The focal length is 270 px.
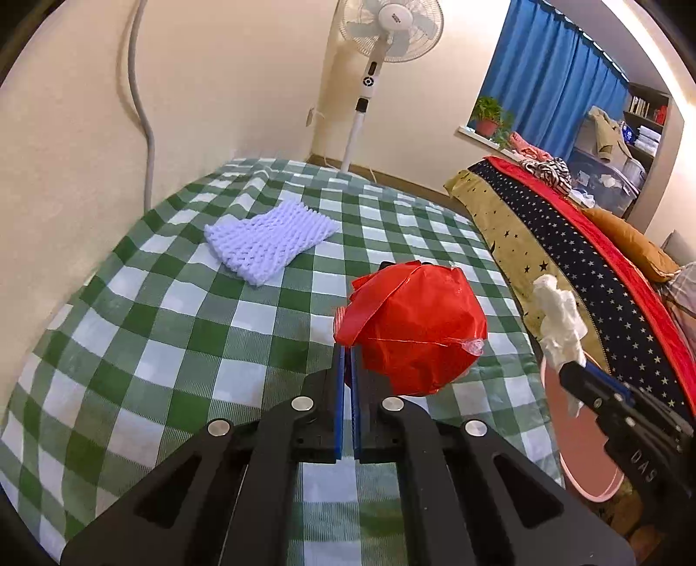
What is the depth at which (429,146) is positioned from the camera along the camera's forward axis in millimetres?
1310

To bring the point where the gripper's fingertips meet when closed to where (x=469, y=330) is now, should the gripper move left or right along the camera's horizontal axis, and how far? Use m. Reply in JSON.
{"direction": "right", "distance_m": 0.053}

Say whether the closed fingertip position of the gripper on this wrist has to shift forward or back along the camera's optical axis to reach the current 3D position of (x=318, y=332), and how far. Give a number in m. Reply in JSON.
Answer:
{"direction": "forward", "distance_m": 0.078}

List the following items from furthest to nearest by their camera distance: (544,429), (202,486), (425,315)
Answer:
(544,429) → (425,315) → (202,486)

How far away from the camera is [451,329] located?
0.360 feet

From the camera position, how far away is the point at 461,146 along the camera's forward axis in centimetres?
129.0

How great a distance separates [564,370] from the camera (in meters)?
0.12

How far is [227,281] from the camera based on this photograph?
0.715 ft

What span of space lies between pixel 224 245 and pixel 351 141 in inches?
43.93

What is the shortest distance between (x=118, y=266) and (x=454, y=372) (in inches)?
10.20

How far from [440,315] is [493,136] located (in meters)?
1.96

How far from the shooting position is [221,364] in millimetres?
162

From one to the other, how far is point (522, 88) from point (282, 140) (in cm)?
207.1

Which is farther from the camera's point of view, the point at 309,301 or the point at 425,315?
the point at 309,301

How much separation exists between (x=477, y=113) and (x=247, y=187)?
170.4 cm

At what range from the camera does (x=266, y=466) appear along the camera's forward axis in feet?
0.17

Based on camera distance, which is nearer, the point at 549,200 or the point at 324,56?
the point at 549,200

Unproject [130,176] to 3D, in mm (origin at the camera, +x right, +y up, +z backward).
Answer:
(-227, 113, -194)

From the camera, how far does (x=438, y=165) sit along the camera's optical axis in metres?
1.38

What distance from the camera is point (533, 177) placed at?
0.71 m

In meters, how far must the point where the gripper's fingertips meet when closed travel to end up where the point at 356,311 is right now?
0.02

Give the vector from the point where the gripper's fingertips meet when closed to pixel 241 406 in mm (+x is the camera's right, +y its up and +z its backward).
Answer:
(-67, -42, -16)

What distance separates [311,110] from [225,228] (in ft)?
3.37

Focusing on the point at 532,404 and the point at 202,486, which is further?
the point at 532,404

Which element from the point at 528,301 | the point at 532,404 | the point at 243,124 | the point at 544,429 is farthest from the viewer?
the point at 528,301

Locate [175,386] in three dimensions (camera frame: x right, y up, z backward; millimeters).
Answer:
(-112, -66, -139)

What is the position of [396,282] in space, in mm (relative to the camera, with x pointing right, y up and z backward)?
(25, 1, -134)
